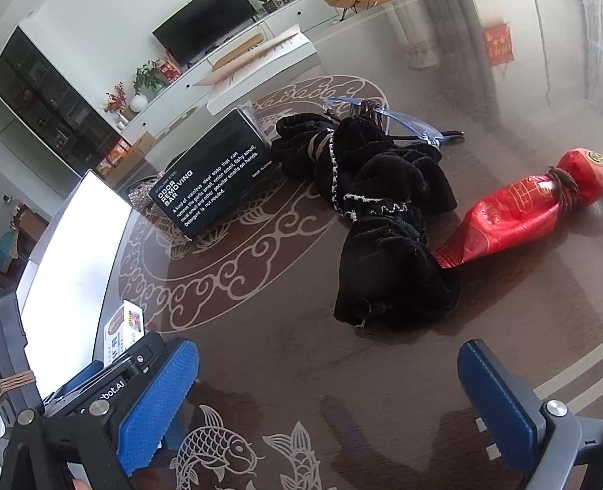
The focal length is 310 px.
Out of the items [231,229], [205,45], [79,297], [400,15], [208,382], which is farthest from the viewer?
[205,45]

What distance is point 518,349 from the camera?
3.99 inches

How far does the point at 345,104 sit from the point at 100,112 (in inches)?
136.86

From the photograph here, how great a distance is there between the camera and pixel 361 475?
0.349 ft

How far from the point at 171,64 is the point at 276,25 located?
1.061 metres

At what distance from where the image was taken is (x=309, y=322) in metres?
0.167

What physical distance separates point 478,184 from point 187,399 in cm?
23.0

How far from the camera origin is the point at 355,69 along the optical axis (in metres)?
0.321

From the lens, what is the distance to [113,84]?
8.118ft

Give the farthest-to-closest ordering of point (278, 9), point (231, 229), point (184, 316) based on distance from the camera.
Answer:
point (278, 9)
point (231, 229)
point (184, 316)

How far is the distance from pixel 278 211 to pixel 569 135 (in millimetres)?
220

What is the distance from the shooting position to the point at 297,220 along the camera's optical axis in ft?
0.719

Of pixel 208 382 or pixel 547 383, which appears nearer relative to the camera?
pixel 547 383

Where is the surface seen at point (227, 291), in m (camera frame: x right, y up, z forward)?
(-0.054, -0.033, 0.217)

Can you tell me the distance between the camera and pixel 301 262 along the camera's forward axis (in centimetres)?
19.5

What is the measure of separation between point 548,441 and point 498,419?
23 mm

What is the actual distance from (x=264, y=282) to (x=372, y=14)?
1.777 feet

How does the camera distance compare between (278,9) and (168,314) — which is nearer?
(168,314)

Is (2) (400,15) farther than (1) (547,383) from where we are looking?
Yes

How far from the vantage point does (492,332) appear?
11.2 cm

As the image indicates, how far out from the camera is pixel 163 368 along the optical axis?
89 millimetres

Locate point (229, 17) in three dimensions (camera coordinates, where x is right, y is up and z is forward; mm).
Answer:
(-717, 2121, 2258)

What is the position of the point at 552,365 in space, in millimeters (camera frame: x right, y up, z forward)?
(102, -50, 89)
